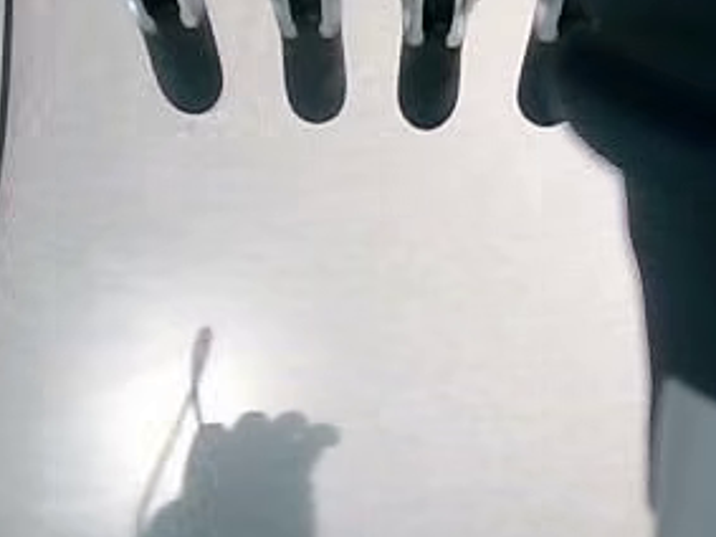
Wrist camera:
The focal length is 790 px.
Between the surface at (330, 72) and the surface at (41, 302), the nearer to the camera turns out to be the surface at (330, 72).
How much farther the surface at (633, 449) is than the surface at (669, 21) from the camera: 49.2 cm.
From the viewpoint of this photo, the surface at (608, 206) is 63.9 cm away.
The estimated depth of the surface at (29, 424) from the camera is 49.9 cm.
